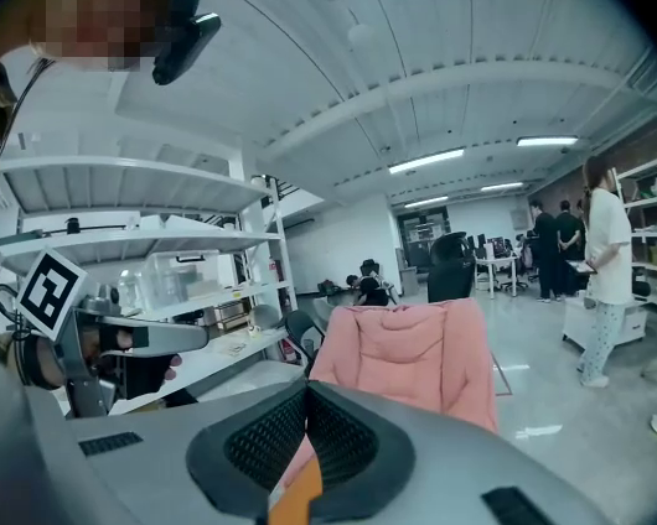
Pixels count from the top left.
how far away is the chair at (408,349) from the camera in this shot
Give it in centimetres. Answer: The depth is 67.1 cm.
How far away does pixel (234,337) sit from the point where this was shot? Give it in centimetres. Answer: Pixel (234,337) sits about 139.2 cm away.
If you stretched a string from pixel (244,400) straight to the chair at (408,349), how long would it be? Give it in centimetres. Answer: My estimate is 75.8 cm.
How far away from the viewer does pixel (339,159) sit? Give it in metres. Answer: The camera is 3.166 m from pixel (339,159).
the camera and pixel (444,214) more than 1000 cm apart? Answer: No
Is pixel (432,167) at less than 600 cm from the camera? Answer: Yes
